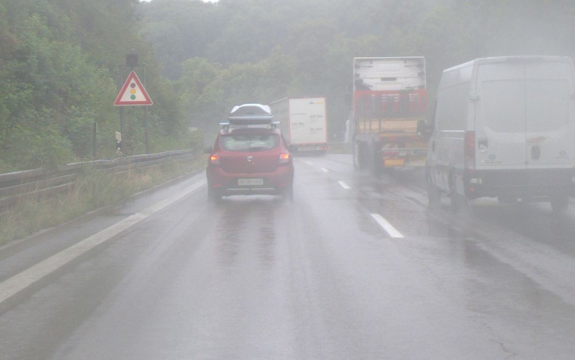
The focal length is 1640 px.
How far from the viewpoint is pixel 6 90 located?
4845 centimetres

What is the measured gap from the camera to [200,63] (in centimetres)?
4922

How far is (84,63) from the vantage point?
4881cm

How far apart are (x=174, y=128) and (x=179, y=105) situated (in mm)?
702

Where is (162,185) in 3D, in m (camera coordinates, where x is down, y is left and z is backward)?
(0.16, 3.76, -49.30)

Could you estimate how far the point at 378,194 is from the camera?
4289cm

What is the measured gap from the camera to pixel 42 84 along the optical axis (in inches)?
2057

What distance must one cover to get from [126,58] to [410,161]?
1056 centimetres

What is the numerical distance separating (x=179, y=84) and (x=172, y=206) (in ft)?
11.9

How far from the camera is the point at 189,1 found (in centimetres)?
4900

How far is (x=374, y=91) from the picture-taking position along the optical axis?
56.3 metres

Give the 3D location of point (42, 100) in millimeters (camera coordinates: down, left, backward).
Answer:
(-2443, 7617, -50699)

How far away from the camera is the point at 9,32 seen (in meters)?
54.4

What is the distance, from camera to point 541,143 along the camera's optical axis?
83.0ft

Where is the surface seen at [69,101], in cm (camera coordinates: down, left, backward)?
(-235, 656, -4902)

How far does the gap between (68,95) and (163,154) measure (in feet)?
11.0
